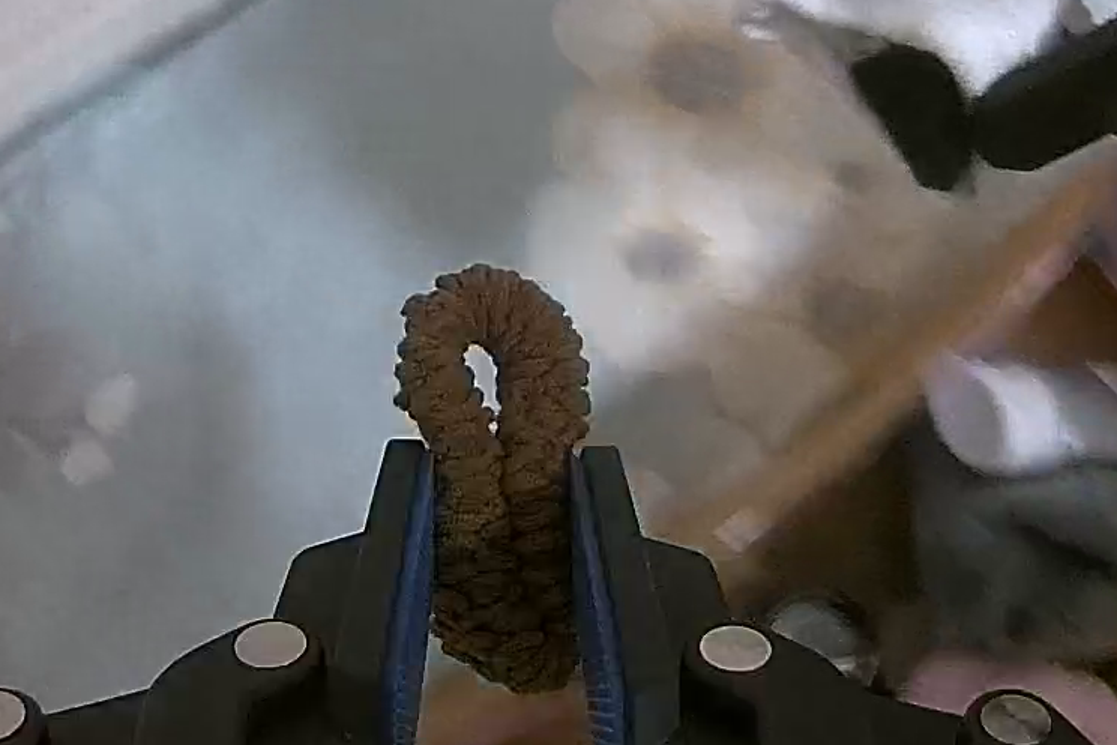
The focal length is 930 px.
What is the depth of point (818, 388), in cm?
28.9
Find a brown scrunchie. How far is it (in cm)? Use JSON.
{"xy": [505, 618], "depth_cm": 11.9}
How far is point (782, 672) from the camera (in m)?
0.075
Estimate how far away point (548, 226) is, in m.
0.321
